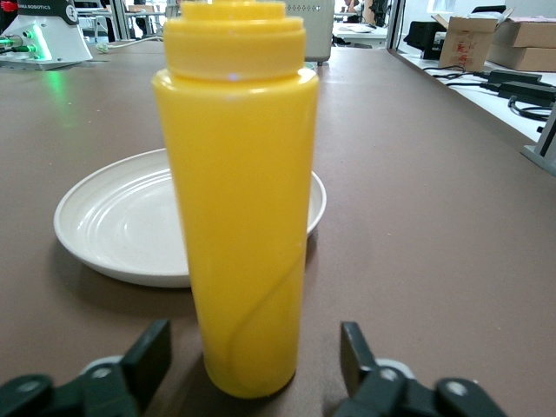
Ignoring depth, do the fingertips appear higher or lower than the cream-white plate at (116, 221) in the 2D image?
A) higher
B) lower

B) lower

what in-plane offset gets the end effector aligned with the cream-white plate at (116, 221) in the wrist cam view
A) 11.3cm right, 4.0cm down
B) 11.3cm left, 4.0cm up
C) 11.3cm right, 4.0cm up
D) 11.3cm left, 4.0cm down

B) 11.3cm left, 4.0cm up

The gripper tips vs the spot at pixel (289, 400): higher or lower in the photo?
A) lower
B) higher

B) higher

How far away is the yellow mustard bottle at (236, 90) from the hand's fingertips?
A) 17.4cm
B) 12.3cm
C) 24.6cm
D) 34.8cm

B) 12.3cm

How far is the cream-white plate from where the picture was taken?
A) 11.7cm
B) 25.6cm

B) 25.6cm

